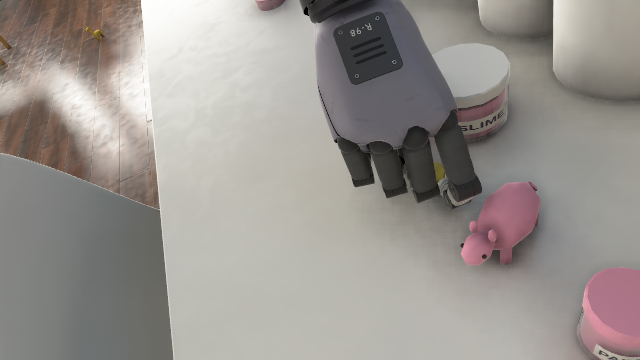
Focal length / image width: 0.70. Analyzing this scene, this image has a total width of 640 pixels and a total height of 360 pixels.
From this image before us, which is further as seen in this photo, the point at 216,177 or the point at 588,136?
the point at 216,177

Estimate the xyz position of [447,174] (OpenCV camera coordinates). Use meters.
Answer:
(0.080, -0.003, 0.287)

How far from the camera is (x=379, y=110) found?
0.272m

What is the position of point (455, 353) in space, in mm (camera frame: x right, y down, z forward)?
(80, 102, 268)

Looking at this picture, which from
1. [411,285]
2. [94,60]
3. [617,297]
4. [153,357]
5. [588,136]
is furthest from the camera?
[94,60]

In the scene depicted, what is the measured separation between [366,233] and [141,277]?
15.37 inches

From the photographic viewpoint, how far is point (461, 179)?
28.1 centimetres

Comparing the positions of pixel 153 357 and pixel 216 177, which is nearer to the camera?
pixel 216 177

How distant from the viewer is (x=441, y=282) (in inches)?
11.79

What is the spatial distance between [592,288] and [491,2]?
0.303 m

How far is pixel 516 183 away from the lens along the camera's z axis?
29.2 cm

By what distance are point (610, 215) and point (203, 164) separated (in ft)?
1.131

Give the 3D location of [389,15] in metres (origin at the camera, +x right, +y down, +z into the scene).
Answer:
(0.043, -0.102, 0.283)

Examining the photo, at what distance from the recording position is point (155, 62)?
0.628 metres

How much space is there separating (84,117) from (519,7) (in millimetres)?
2136

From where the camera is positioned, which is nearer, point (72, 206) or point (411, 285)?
point (411, 285)

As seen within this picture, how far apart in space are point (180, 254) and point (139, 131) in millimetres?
1673

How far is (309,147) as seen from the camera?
42.3cm

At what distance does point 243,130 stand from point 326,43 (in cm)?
20.2

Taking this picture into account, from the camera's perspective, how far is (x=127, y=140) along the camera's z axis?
1.886 meters

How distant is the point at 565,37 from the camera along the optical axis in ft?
1.148

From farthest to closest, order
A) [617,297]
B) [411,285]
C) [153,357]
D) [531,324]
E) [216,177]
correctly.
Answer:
[153,357] → [216,177] → [411,285] → [531,324] → [617,297]

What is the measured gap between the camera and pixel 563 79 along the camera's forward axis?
1.246 ft
